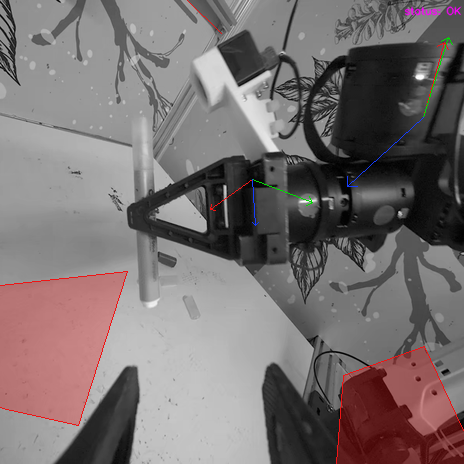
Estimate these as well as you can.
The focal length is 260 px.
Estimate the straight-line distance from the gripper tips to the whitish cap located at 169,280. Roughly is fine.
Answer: about 38 cm
